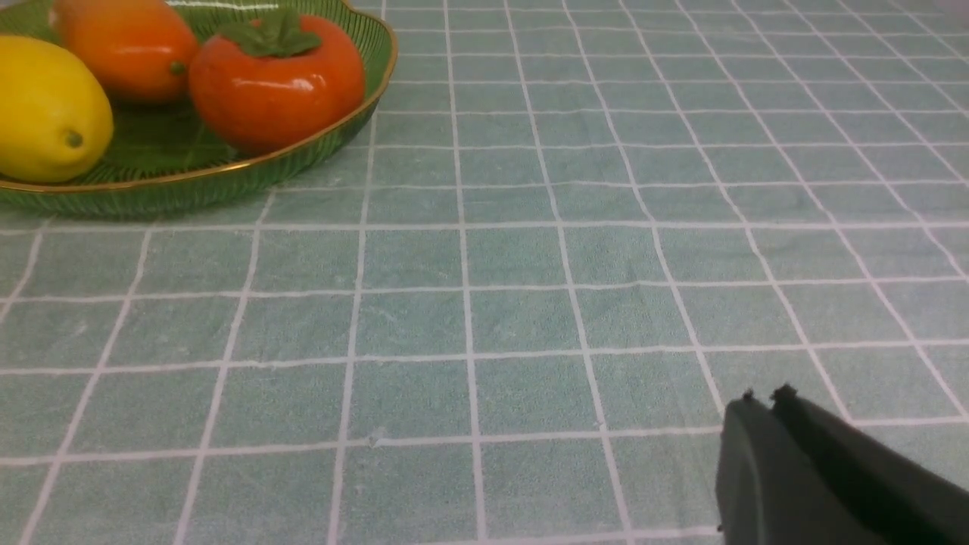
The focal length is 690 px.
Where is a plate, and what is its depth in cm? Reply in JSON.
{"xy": [126, 190], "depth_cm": 29.6}
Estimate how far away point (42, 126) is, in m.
0.305
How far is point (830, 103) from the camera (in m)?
0.445
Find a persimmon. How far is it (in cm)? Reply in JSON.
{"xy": [277, 76], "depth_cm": 33.0}
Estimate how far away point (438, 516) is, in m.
0.219
